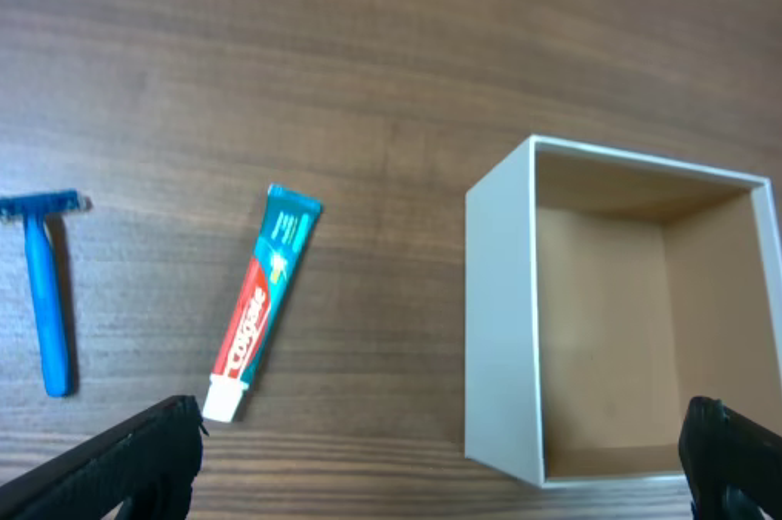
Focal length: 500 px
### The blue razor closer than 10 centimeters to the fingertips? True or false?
False

